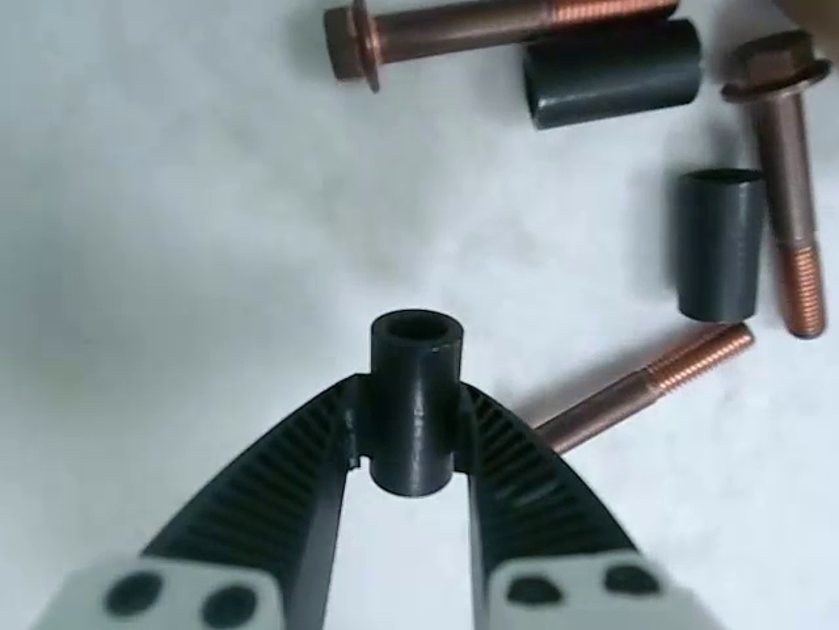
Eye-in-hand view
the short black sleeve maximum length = 1.6 in.
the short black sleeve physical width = 0.8 in.
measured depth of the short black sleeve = 4.6 in.
